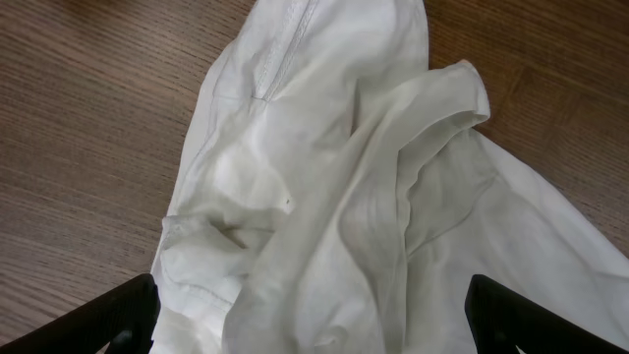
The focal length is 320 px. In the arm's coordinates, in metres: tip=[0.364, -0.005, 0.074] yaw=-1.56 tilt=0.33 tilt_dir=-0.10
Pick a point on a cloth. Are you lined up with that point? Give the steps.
Cloth: at (350, 202)
Spot straight below the gripper: (308, 231)
Error right in the picture: about 0.020 m
Error up in the picture: about 0.014 m
Picture right, in the arm's axes = (cos(yaw), sin(yaw)) = (cos(-1.56), sin(-1.56)) = (0.011, -1.000)
Picture up, in the arm's axes = (-sin(yaw), cos(yaw)) = (1.000, 0.011)
Move = error right * picture right + error up * picture up = 0.020 * (0.011, -1.000) + 0.014 * (1.000, 0.011) = (0.014, -0.020) m
Goal = tip + move = (0.364, -0.005) + (0.014, -0.020) = (0.378, -0.025) m
Length of the move = sqrt(0.014^2 + (-0.020)^2) = 0.024 m
Lined up (within 0.02 m)? 0.024 >= 0.02, so no
